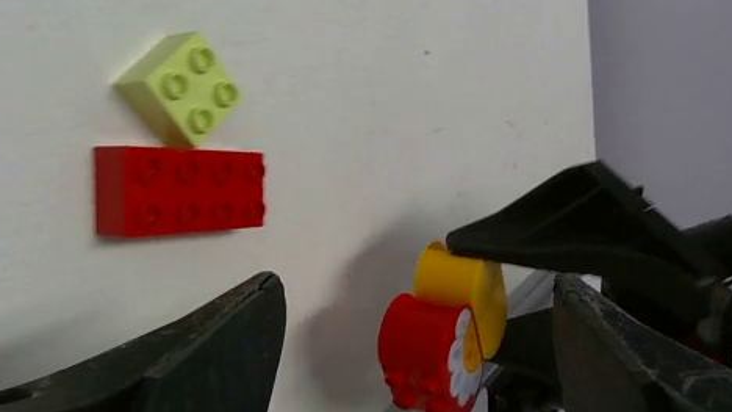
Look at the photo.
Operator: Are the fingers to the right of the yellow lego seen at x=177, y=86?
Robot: yep
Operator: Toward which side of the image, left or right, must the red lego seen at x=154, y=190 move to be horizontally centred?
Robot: right
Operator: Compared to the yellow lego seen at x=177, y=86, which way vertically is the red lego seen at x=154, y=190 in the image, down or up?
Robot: down
